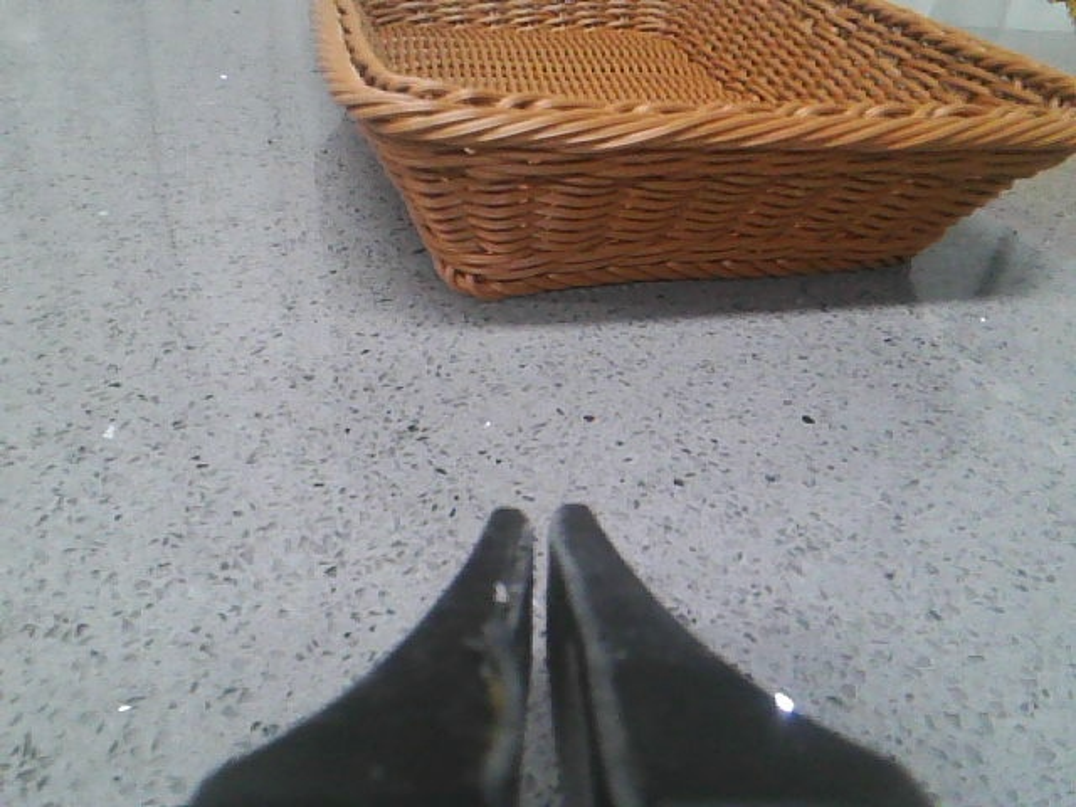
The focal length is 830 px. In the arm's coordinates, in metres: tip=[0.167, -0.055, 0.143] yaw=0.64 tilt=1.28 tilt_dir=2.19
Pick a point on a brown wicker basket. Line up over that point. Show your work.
Brown wicker basket: pixel (675, 168)
Where the gripper would land: (507, 748)
Offset right in the picture ≈ 0.033 m
Offset up in the picture ≈ 0.129 m
Picture right, in the arm's axes = (cos(yaw), sin(yaw)) = (cos(0.64), sin(0.64)) = (0.802, 0.597)
Picture up, in the arm's axes = (-sin(yaw), cos(yaw)) = (-0.597, 0.802)
Move = offset right × picture right + offset up × picture up = 0.033 × (0.802, 0.597) + 0.129 × (-0.597, 0.802) = (-0.051, 0.123) m
Goal = tip + move = (0.167, -0.055) + (-0.051, 0.123) = (0.116, 0.068) m
Length of the move = √((-0.051)² + 0.123²) = 0.133 m
Lined up before the move (within 0.02 m)? 0.133 ≥ 0.02, so no
